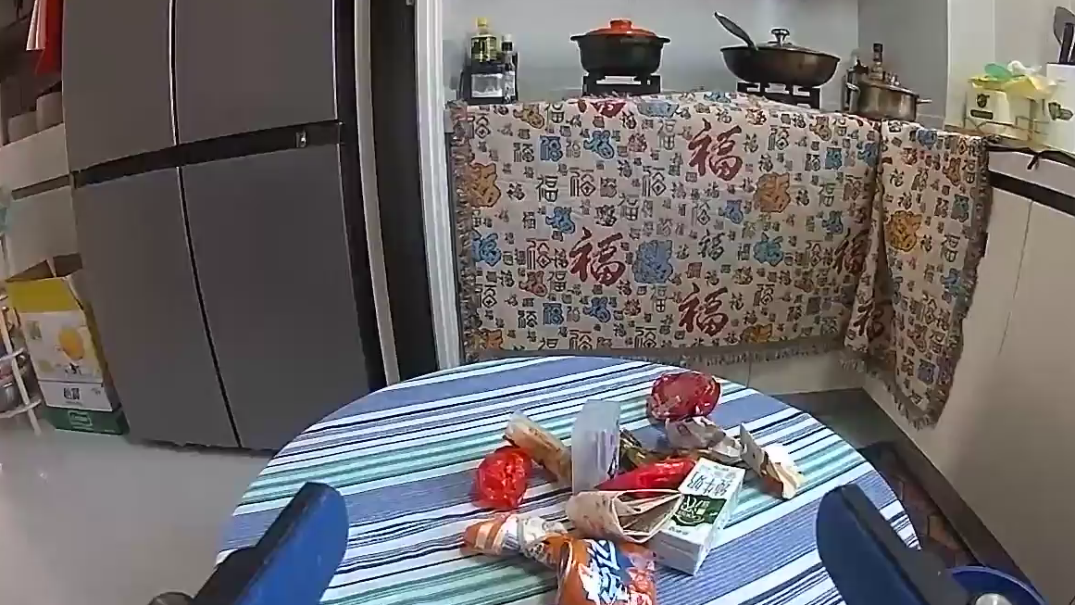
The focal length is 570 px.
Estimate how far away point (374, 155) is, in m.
1.07
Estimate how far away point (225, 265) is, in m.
1.14
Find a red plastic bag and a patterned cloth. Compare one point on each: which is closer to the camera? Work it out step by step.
Red plastic bag: at (684, 394), depth ≈ 64.6 cm
Patterned cloth: at (690, 226), depth ≈ 121.9 cm
Comparison: 64.6 < 121.9
Closer: red plastic bag
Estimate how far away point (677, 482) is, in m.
0.51
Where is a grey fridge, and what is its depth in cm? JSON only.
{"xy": [211, 143], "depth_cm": 104.2}
